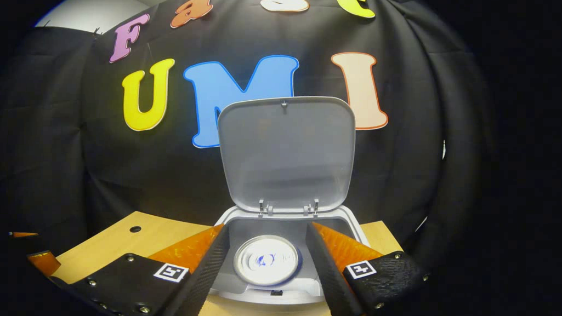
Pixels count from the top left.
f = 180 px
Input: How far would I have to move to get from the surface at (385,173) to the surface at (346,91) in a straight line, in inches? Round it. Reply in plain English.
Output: The surface at (346,91) lies at a distance from the surface at (385,173) of about 13 in.
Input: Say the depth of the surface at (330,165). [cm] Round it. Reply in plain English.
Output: The surface at (330,165) appears at a camera distance of 25 cm.
